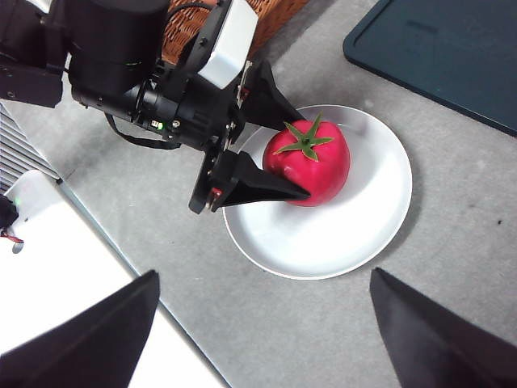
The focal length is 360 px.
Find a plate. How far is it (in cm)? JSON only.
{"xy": [355, 227], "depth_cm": 33.7}
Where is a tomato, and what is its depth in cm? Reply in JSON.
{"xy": [308, 162], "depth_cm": 30.3}
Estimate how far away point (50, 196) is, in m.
0.499
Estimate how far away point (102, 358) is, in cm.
8.8
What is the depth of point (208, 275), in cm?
37.3
